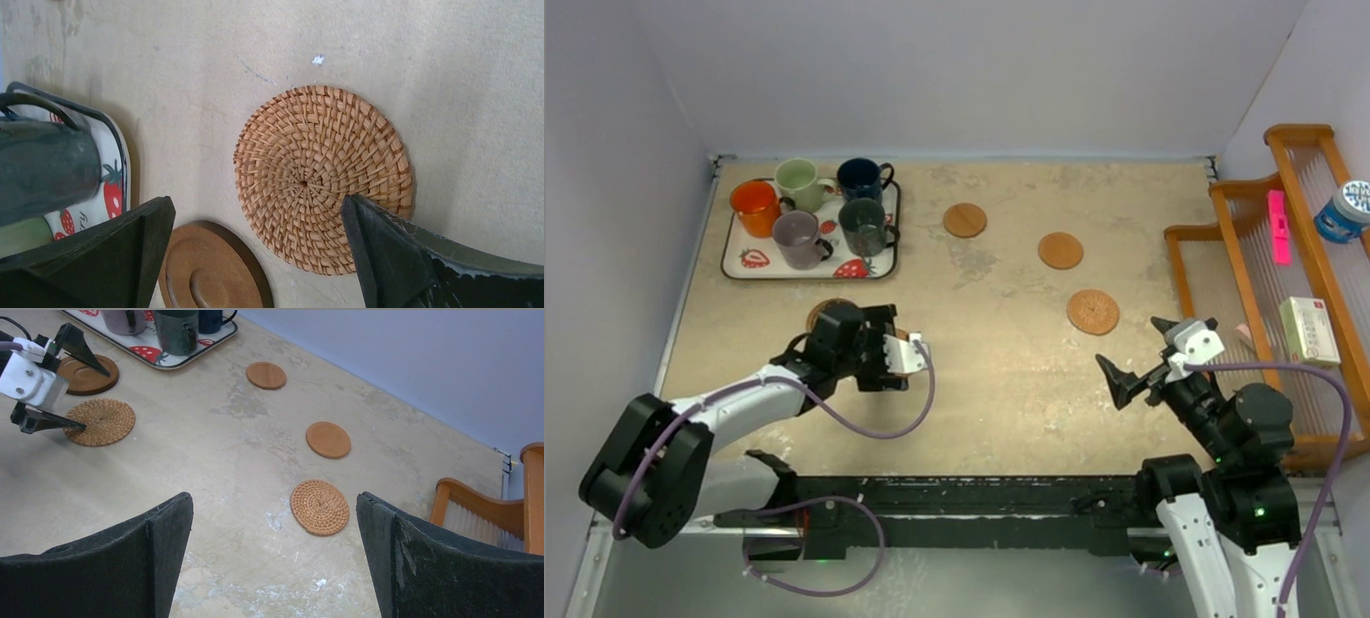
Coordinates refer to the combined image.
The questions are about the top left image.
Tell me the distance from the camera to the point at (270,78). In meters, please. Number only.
0.177
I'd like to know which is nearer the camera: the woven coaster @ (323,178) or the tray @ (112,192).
woven coaster
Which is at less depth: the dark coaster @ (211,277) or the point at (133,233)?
point at (133,233)
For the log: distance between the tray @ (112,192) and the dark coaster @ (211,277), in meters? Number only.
0.137
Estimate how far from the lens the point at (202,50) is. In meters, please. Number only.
0.203
